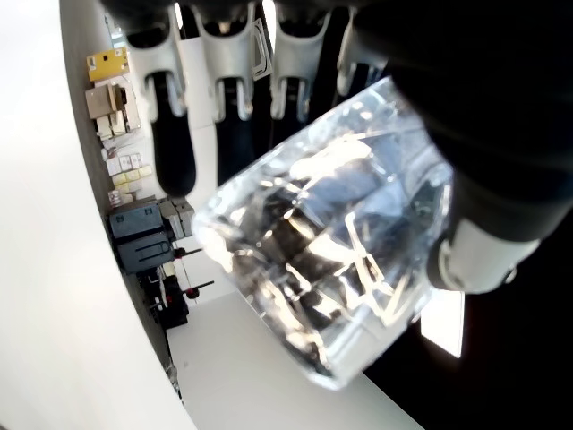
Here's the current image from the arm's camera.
Give me the range from the camera to the point at 47,13. (in feet) Return JSON.
Answer:
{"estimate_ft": 1.4}
The point at 133,242 vs the point at 176,407: how much deeper into the scene is the first (feet)? Return JSON.
Answer:
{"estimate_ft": 10.9}
Give me the depth of the point at 146,260. (in feet) Return JSON.
Answer:
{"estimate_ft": 13.4}
What's the camera depth reading for the point at 175,365 (feet)? Return JSON.
Answer:
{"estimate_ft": 14.4}
the depth at the point at 141,242 (feet)? Return JSON.
Answer:
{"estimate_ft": 13.3}
What is the true 3D distance from the point at 146,260 to the point at 141,242 (feet)? Return JSON.
Answer:
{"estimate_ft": 0.7}
Please estimate how far the point at 175,365 lies from the point at 133,242. (in feet) Return JSON.
Answer:
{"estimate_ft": 5.6}
Give me the range from the camera to the point at 115,220. (in feet) Return JSON.
Answer:
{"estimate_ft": 12.9}
